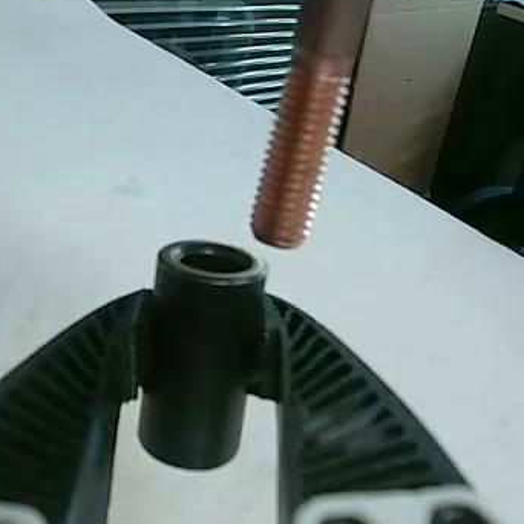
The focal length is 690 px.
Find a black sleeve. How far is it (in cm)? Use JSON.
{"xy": [203, 368], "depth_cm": 12.3}
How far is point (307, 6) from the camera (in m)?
0.10
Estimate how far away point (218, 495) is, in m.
0.26
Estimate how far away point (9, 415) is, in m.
0.09
